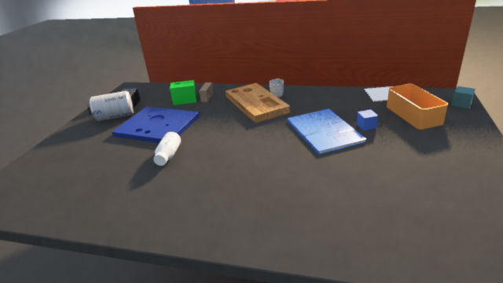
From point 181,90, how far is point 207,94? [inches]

3.2 inches

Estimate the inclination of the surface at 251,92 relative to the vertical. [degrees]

84 deg

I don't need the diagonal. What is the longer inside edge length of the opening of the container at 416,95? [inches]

5.8 inches

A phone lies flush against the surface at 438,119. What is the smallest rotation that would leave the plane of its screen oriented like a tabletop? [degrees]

90 deg

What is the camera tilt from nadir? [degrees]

59 deg

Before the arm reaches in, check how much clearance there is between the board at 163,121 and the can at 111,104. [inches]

0.6 inches

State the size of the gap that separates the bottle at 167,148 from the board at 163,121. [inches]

0.4 inches

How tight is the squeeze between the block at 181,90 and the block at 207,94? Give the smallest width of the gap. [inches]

0.5 inches

